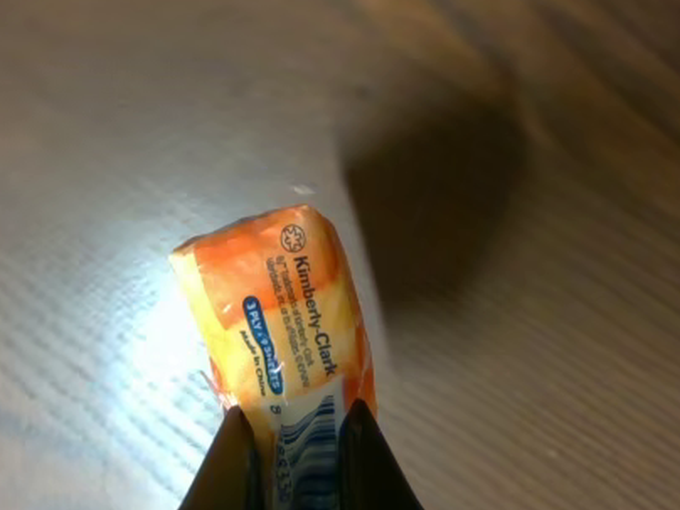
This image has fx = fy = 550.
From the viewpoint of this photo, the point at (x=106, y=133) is 178 millimetres away.
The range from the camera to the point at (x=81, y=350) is 194 millimetres.
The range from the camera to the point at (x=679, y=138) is 164 millimetres.
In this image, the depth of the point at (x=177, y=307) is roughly 187 millimetres.
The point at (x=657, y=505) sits 184 millimetres from the camera.
